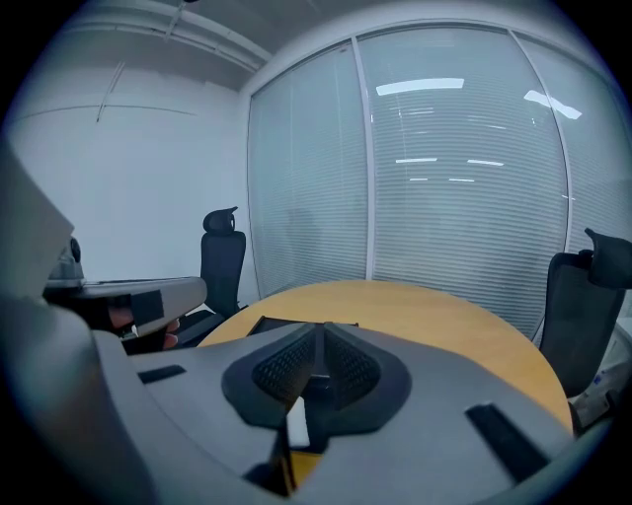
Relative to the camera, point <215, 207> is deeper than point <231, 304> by thirty-six centimetres.
